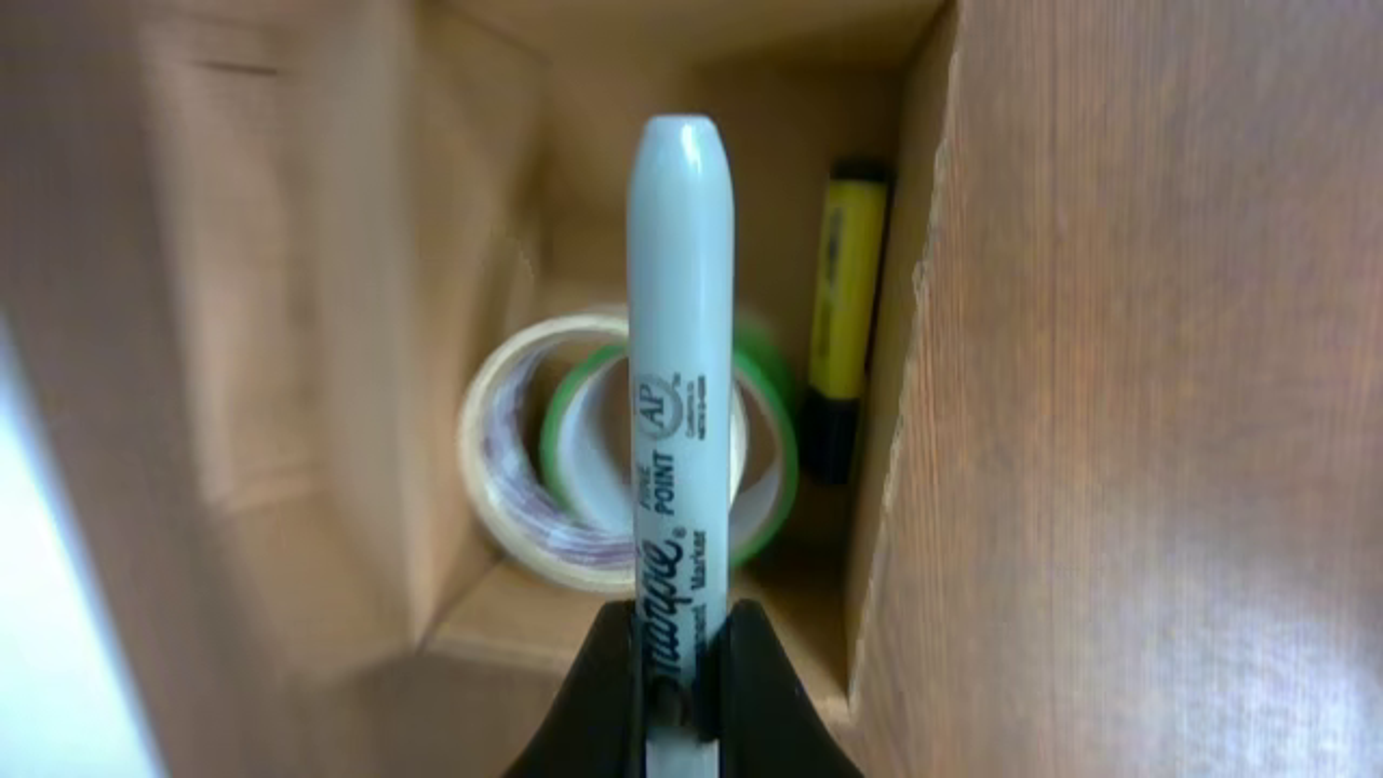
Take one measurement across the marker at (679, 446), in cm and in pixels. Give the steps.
Real span ≈ 1.1 cm
Edge pixels: (631, 447), (728, 445)
Span in pixels = sqrt((728 - 631)^2 + (447 - 445)^2) = 97 px
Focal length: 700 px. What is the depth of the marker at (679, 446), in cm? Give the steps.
Distance from the camera = focal length * real span / span in pixels = 700 * 1.1 / 97 = 7.9 cm
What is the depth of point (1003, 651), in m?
0.289
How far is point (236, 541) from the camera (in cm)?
34.1
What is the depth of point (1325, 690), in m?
0.271
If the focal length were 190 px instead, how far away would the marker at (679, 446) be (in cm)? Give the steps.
Distance from the camera = focal length * real span / span in pixels = 190 * 1.1 / 97 = 2.2 cm
